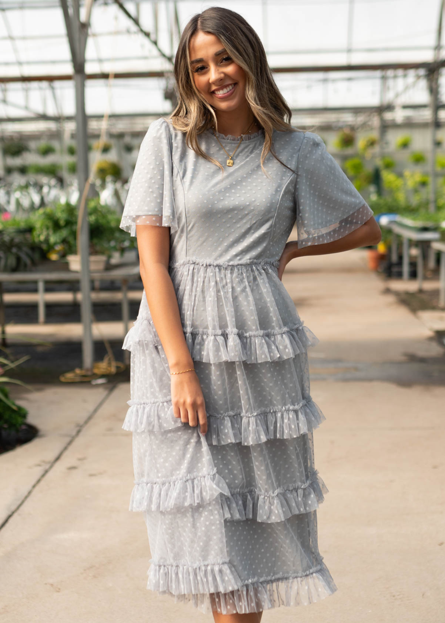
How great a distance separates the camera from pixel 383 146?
17.0m

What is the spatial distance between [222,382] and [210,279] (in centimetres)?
23

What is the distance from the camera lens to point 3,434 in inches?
149

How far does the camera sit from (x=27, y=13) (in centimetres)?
1212

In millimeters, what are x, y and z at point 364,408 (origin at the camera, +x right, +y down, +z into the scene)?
(834, 569, 4109)

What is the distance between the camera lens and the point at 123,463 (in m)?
3.33

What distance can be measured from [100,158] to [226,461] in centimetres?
1781

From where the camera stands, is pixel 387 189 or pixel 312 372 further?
pixel 387 189

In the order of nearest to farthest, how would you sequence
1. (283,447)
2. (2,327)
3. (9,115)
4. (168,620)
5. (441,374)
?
(283,447) < (168,620) < (441,374) < (2,327) < (9,115)

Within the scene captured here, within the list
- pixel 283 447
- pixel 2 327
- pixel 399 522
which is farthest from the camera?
pixel 2 327

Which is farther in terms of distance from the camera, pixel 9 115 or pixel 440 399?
pixel 9 115

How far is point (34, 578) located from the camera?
2.32 meters

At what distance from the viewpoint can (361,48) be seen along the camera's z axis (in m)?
12.8

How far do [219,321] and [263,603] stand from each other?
2.13 ft

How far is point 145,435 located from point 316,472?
441 mm

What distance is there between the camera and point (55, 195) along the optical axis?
38.7ft

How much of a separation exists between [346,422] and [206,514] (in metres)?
2.46

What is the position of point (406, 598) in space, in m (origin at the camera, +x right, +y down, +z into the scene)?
(0.56, 0.88, 2.15)

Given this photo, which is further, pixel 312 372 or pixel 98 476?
pixel 312 372

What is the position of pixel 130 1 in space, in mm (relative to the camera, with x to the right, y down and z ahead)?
(-1112, -3771, 8523)

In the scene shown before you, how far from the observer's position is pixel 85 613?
2.10m

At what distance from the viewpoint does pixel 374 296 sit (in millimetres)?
8289

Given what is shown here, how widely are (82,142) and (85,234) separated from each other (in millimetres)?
629
